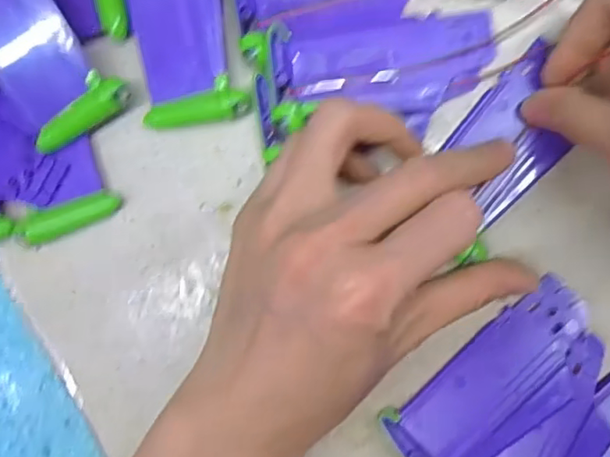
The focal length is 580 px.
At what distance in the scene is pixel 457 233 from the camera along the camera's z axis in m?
0.183

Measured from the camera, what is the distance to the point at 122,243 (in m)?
0.250

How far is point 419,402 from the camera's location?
23.5 centimetres

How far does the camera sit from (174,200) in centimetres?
24.8

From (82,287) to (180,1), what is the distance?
125 millimetres

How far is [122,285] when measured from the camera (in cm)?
25.1

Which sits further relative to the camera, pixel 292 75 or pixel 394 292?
pixel 292 75

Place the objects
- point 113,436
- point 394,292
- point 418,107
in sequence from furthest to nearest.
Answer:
point 113,436 → point 418,107 → point 394,292

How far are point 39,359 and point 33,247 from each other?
0.154ft

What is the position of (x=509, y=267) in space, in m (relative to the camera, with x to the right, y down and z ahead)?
(0.078, 0.014, 0.220)

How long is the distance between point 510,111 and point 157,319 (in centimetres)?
16.7

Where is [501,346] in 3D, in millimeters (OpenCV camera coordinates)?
(77, 45, 231)

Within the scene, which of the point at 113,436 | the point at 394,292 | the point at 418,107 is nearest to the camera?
the point at 394,292

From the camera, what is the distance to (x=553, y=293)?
0.746ft

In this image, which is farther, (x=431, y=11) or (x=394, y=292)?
(x=431, y=11)

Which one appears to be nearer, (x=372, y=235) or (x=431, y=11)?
(x=372, y=235)

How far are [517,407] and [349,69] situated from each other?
5.75 inches

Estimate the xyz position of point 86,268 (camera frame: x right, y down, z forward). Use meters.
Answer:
(-0.091, 0.016, 0.252)

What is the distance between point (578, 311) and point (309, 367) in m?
0.109

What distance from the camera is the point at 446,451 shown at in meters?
0.229

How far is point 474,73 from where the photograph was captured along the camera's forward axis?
8.91 inches

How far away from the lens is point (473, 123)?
23.0cm

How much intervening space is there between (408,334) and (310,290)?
0.049 metres
